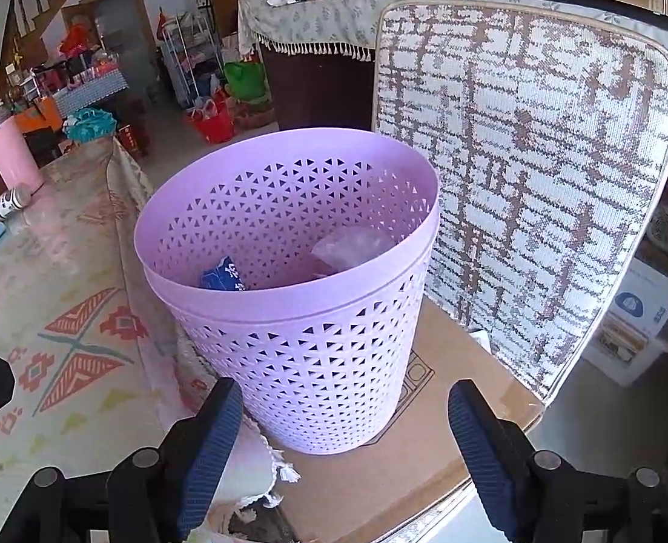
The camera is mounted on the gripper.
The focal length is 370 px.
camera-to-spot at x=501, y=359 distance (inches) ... 19
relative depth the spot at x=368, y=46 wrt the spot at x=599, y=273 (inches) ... 23
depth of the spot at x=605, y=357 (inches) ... 31
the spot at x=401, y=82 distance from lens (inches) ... 18
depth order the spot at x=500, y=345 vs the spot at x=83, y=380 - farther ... spot at x=500, y=345
